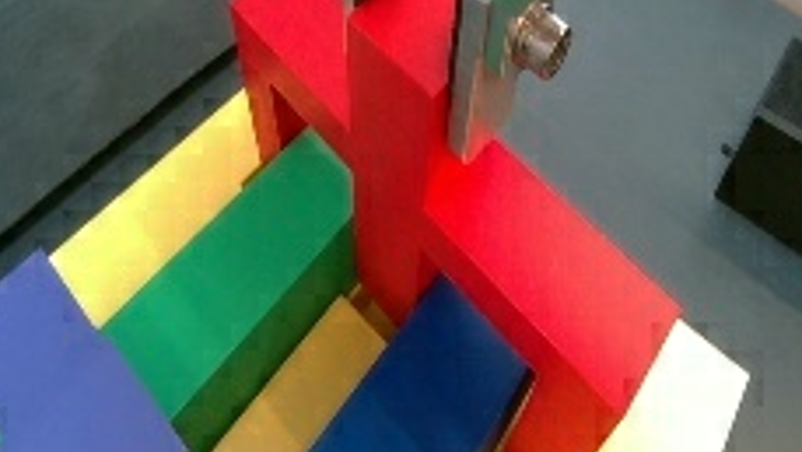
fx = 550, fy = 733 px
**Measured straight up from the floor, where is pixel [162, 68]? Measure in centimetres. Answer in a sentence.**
It's 1.7 cm up.

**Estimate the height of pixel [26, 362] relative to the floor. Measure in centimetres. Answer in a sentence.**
It's 9.7 cm up.

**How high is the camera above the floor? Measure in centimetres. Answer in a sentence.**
It's 23.7 cm up.

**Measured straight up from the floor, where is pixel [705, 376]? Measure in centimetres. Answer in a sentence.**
It's 5.4 cm up.

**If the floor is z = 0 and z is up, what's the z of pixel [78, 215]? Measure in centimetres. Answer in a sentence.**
Its height is 0.0 cm.

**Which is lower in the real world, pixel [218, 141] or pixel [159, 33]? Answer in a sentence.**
It's pixel [159, 33].

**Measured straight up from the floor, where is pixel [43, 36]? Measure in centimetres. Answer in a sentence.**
Its height is 4.9 cm.

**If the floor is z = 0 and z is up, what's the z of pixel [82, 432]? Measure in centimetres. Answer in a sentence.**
Its height is 12.5 cm.

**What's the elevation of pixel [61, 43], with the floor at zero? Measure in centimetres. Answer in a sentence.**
It's 4.4 cm up.

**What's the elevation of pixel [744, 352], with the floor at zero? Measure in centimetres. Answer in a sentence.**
Its height is 0.0 cm.

